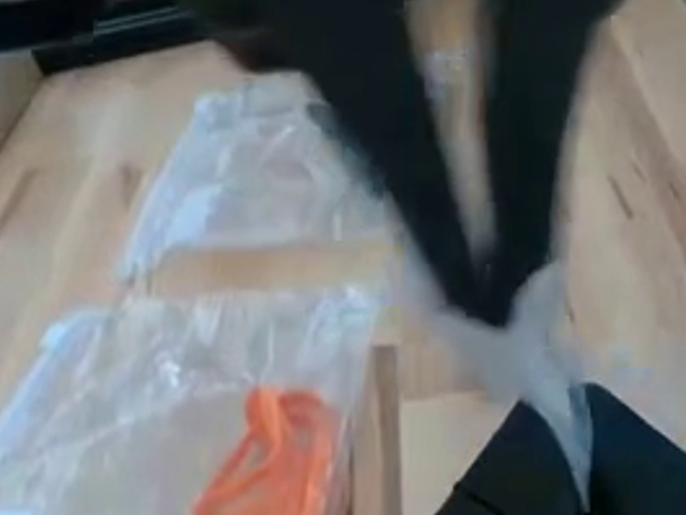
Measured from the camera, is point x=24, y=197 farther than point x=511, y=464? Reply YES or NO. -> YES
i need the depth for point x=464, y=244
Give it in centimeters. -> About 12.6 centimetres
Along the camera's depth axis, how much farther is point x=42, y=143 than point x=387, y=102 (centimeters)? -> About 42.7 centimetres
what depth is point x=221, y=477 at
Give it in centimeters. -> About 30.6 centimetres
